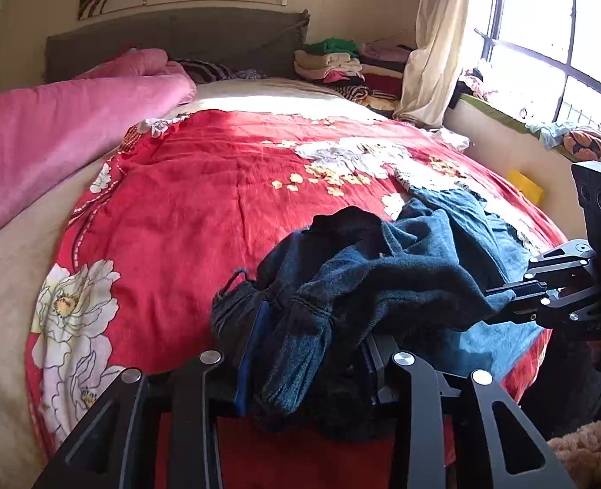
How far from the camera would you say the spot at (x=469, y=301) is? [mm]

Estimated at 113mm.

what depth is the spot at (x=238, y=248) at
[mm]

246mm.

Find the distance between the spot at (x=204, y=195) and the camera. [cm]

Estimated at 30.4cm.

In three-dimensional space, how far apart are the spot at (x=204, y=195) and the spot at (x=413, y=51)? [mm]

Just about 2127mm.

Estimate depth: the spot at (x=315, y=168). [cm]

Around 38.8cm.

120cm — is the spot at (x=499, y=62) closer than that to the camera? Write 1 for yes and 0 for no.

0

